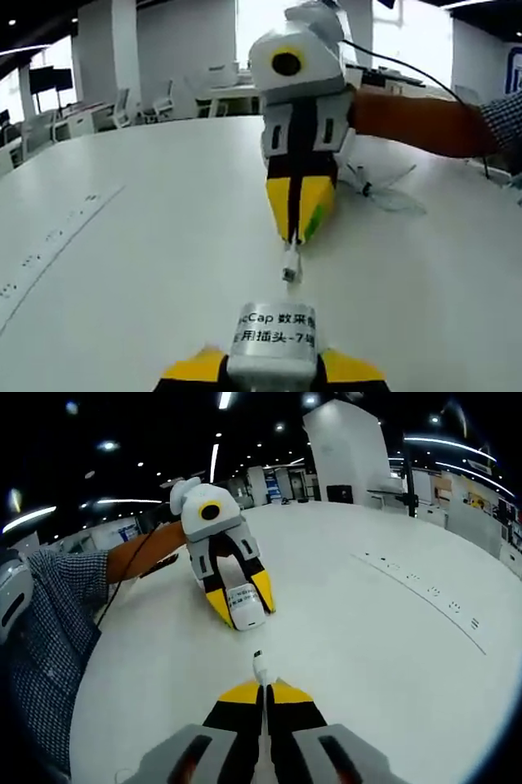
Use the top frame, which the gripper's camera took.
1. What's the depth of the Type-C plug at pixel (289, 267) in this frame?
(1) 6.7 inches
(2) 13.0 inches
1
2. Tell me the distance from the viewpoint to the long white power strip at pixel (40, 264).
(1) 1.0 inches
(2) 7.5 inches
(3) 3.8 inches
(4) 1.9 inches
2
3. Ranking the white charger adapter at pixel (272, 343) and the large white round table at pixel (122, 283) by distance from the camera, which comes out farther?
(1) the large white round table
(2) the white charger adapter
1
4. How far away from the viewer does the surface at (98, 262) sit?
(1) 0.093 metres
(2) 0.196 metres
2
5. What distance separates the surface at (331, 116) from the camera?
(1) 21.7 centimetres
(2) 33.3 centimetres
1
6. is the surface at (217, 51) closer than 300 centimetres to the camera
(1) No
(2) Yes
1
